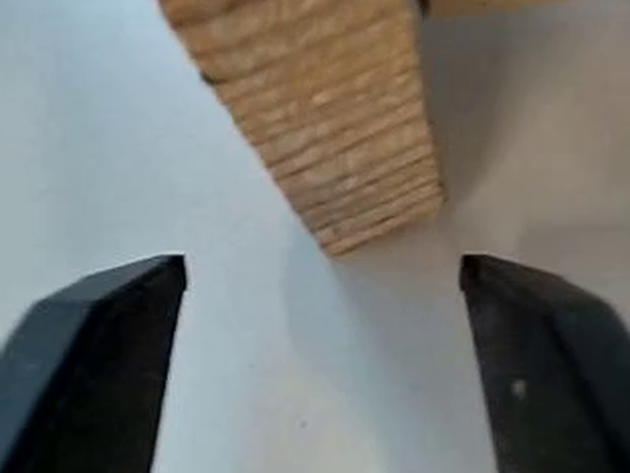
**Question:** The point at (624, 342) or the point at (13, 237): which one is nearer the camera? Answer in JSON.
**Answer:** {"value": "point at (624, 342)"}

**Question:** Quick one: depth of the point at (227, 98) (cm)? Round it. Answer in JSON.
**Answer:** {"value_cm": 7}

**Question:** depth of the point at (521, 71)
[cm] Round it. Answer in JSON.
**Answer:** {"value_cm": 12}

**Question:** Is distance camera to the point at (51, 383) smaller than 4 cm? Answer in JSON.
**Answer:** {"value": false}

**Question:** Give me the range from the camera to the point at (85, 281). [cm] Round it. Answer in JSON.
**Answer:** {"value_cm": 9}

**Question:** Say the depth of the point at (311, 247). [cm] Round it. Answer in JSON.
**Answer:** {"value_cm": 12}

**Question:** How far is it from the point at (624, 342) over to the point at (311, 247) (cm)? Round it. Answer in JSON.
**Answer:** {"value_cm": 6}

**Question:** Distance of the point at (13, 237) relative to the point at (85, 281) (cm)? Round it. Answer in JSON.
**Answer:** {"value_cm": 5}

